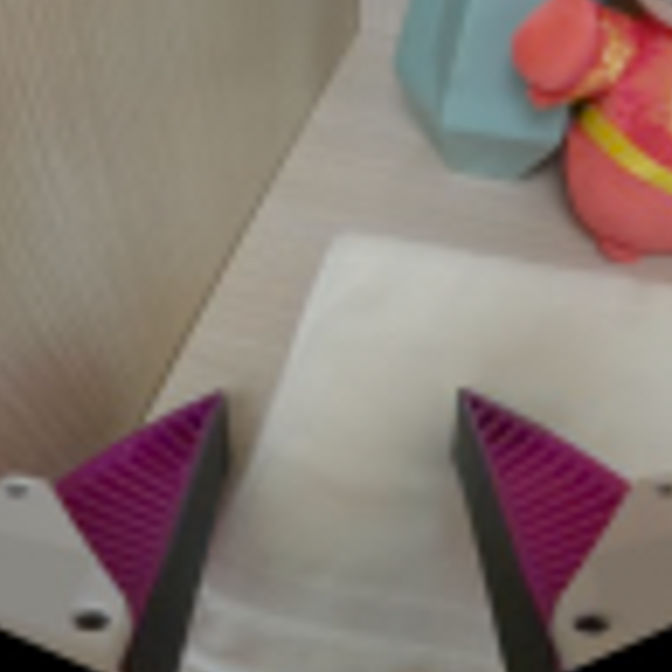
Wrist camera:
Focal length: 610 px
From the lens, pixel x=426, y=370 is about 8.8 inches away.
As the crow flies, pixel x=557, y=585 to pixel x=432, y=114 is 8.7 inches.
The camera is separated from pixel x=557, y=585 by 3.4 inches.
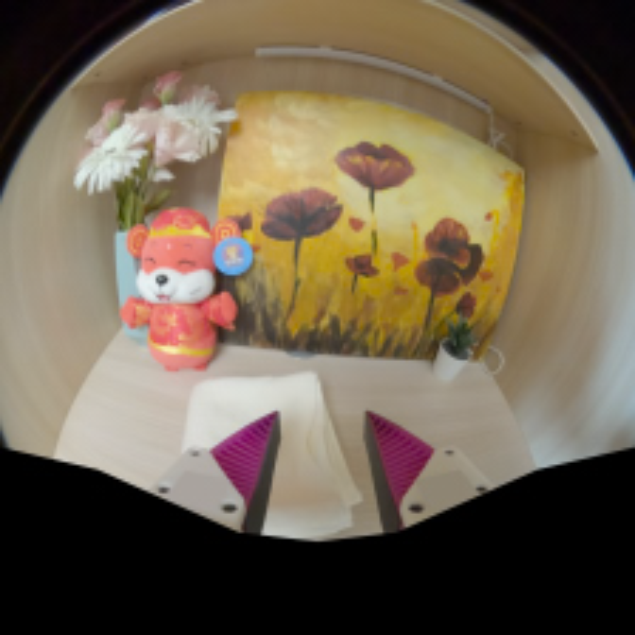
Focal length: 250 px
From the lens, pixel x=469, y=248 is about 12.7 inches away.
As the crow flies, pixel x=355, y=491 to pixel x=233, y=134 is 18.3 inches.
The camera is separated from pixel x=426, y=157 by 10.6 inches.
